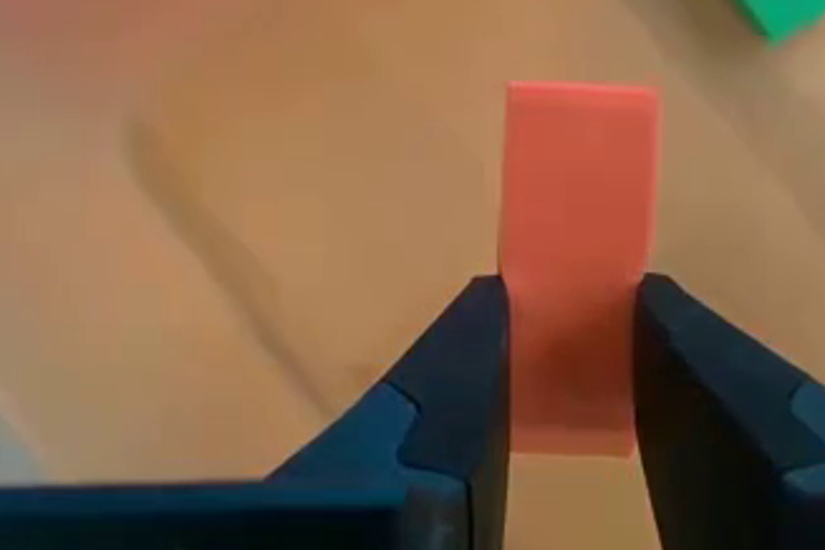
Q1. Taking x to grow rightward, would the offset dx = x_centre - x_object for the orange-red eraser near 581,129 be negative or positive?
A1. negative

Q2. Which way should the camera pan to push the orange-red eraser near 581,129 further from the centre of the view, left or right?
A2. left

